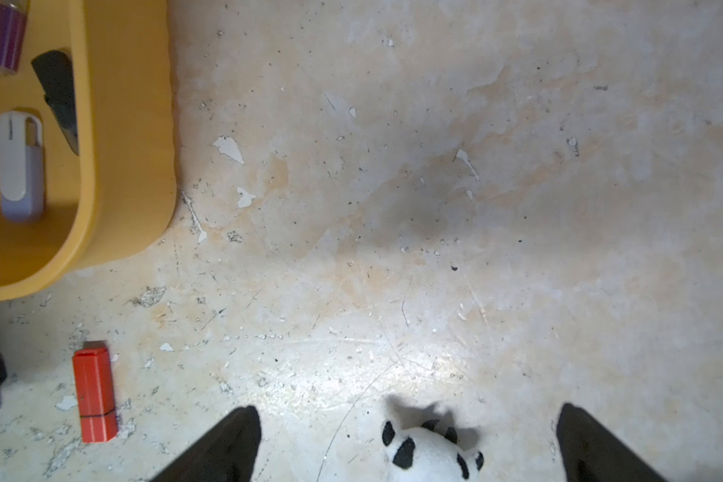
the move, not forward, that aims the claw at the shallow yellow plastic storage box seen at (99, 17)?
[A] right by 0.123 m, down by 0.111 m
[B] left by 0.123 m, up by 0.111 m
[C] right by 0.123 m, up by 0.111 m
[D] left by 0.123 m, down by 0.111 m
[B]
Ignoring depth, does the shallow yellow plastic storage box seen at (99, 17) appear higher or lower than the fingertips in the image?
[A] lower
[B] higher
[B]
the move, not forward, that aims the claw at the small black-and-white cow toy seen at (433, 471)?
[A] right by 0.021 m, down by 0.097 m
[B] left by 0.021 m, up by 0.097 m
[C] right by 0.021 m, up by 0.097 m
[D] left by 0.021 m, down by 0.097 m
[A]
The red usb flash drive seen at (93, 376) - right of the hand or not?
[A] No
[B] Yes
[A]
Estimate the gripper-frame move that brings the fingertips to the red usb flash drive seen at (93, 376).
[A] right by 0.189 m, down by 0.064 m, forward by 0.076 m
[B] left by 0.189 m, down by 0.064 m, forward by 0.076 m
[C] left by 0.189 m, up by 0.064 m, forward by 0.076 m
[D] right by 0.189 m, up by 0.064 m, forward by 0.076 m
[B]
